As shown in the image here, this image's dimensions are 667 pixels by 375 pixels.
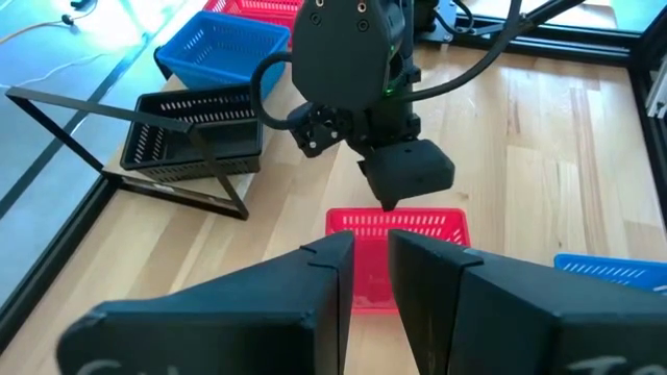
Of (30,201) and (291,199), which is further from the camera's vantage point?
(30,201)

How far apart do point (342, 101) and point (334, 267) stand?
0.161m

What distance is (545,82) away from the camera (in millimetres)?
565

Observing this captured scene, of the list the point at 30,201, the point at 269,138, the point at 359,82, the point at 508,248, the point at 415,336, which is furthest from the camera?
the point at 30,201

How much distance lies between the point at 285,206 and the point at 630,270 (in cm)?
38.4

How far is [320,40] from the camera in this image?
197mm

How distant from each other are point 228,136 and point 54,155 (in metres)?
1.566

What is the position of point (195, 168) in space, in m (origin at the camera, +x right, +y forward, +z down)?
(-0.164, 0.393, -0.024)

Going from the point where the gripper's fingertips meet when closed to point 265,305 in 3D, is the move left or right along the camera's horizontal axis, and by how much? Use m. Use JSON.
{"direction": "left", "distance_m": 0.019}

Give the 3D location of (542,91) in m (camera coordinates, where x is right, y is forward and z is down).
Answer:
(0.344, 0.554, -0.162)

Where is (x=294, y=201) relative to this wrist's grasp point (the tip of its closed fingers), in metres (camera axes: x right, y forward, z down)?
(-0.065, 0.346, -0.002)

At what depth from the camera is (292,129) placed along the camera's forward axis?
0.935 feet

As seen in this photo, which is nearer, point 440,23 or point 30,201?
point 440,23

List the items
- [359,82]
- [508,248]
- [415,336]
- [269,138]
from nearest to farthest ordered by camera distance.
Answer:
[415,336]
[359,82]
[508,248]
[269,138]

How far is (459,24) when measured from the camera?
24.98 inches

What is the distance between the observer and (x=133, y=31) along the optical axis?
80.27 inches

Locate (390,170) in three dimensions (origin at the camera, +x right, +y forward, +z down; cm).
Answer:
(4.3, 26.2, -1.4)

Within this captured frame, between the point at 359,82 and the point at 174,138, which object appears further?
the point at 174,138

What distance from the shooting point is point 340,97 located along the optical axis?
21.1 cm

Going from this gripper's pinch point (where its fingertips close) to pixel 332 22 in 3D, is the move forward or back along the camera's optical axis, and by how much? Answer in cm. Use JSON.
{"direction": "forward", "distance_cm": 8.1}

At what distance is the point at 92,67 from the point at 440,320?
2360 millimetres

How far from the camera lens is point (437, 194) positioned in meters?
0.453

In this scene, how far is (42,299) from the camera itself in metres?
0.395

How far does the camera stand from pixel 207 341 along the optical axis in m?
0.035

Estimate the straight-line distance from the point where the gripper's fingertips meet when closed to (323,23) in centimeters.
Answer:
14.2

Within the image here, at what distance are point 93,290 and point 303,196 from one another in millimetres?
277

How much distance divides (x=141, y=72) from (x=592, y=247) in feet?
6.948
